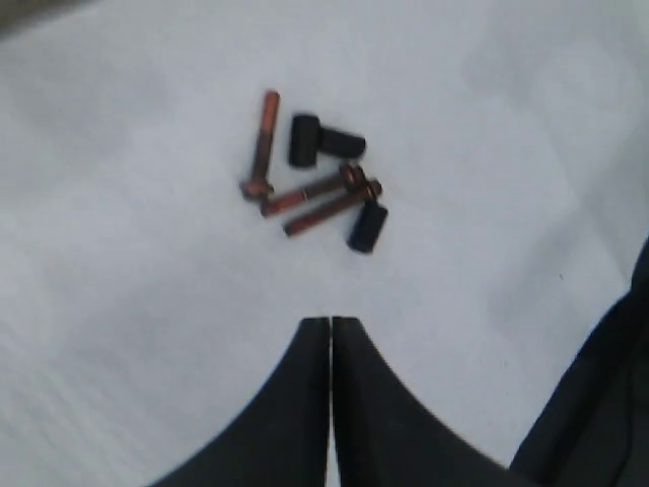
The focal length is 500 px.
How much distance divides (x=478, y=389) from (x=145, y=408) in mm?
241

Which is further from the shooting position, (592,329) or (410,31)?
(592,329)

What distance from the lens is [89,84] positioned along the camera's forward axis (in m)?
0.253

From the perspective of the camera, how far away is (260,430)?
0.072 meters

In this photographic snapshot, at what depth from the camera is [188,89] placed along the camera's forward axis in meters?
0.277

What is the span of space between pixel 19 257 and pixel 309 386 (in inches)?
8.10

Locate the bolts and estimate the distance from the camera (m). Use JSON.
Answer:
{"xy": [309, 192], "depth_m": 0.302}

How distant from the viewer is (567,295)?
0.436 meters

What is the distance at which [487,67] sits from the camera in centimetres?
39.5

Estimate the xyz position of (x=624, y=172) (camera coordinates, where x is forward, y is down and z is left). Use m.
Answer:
(0.484, -0.047, -0.286)

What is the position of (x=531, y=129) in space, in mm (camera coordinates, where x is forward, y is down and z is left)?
(419, -77, -172)

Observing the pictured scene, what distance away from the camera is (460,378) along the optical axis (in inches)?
14.62

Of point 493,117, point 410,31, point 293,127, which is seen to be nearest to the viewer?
point 293,127

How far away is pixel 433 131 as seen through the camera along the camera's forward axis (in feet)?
1.200

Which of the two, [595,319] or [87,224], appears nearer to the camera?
[87,224]

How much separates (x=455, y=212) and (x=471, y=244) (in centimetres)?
2.8

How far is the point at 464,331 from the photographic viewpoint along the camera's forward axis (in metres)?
0.375

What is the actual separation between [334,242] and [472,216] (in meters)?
0.124
